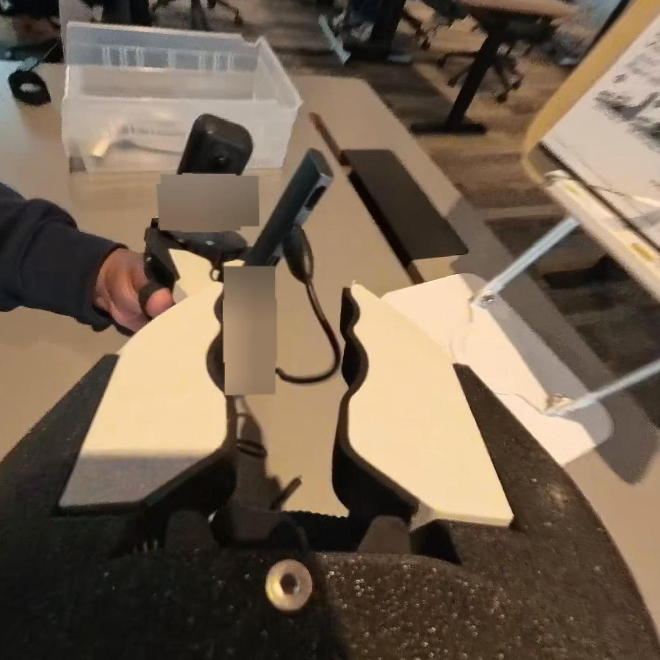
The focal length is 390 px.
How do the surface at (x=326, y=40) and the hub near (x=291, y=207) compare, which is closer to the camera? Closer: the hub near (x=291, y=207)
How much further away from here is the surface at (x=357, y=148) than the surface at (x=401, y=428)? About 57.0 cm further away.
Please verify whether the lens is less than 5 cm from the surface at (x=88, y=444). no
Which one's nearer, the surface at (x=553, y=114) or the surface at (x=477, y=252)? The surface at (x=553, y=114) is in front.
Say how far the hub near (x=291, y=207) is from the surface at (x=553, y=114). 34.9 cm
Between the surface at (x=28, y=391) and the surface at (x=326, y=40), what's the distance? It comes to 372.7 cm.
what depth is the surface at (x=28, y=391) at The camera is 29.9 cm from the surface at (x=28, y=391).
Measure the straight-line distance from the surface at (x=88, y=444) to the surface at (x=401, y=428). Roughly 5.9 cm.
